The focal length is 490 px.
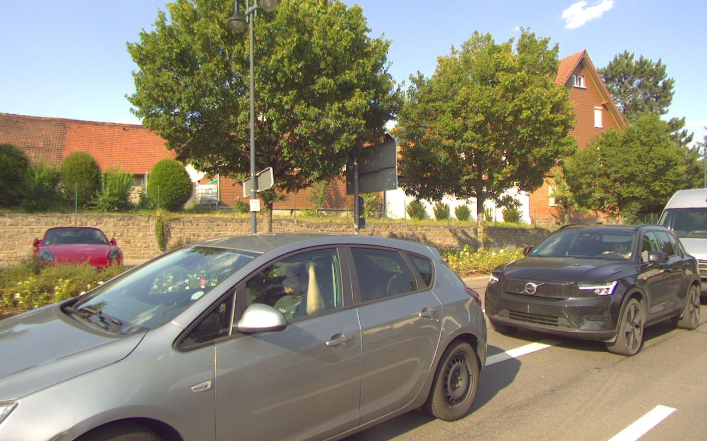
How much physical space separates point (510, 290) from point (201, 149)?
11098 mm

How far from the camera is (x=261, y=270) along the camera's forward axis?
2.95 m

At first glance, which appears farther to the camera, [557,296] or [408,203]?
[408,203]

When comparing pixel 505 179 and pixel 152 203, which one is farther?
pixel 152 203

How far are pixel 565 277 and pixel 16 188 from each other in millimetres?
20958

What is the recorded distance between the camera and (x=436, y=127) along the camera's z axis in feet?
57.3

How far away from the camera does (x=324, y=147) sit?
12595mm

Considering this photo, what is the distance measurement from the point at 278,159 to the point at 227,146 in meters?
2.23

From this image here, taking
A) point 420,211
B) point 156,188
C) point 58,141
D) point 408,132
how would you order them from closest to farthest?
point 408,132, point 156,188, point 420,211, point 58,141

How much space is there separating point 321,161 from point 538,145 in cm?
855

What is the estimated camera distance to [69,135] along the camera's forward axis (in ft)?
124

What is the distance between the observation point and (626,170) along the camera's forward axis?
23651 mm

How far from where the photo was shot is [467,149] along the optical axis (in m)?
17.5

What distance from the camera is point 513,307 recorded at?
663cm

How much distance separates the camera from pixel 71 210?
20351 mm

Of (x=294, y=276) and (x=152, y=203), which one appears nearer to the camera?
(x=294, y=276)

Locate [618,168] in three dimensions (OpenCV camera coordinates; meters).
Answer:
(12.42, -2.35, 23.88)

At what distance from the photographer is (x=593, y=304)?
5.93 meters

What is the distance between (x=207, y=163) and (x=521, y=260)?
9.13 metres

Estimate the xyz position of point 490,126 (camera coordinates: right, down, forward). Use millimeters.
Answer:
(5281, -3530, 19307)

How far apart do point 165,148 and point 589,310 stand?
37.8 feet

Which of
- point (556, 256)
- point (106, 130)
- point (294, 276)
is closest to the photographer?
point (294, 276)

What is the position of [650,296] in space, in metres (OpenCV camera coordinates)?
(3.81, 0.95, 6.55)
